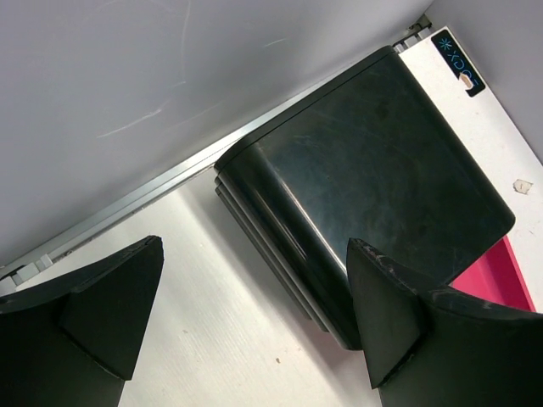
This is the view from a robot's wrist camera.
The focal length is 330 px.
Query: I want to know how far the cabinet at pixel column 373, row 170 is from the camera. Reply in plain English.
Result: In camera coordinates, the cabinet at pixel column 373, row 170 has a depth of 0.265 metres.
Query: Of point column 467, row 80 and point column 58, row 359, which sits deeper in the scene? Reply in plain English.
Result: Of point column 467, row 80 and point column 58, row 359, the camera is farther from point column 467, row 80.
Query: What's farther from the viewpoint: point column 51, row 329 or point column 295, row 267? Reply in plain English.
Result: Looking at point column 51, row 329 and point column 295, row 267, the one further back is point column 295, row 267.
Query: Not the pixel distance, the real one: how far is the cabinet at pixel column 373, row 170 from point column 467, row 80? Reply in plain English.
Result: The actual distance between the cabinet at pixel column 373, row 170 and point column 467, row 80 is close to 0.367 metres.
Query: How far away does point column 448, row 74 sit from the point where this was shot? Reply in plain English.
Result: Point column 448, row 74 has a depth from the camera of 0.502 metres.
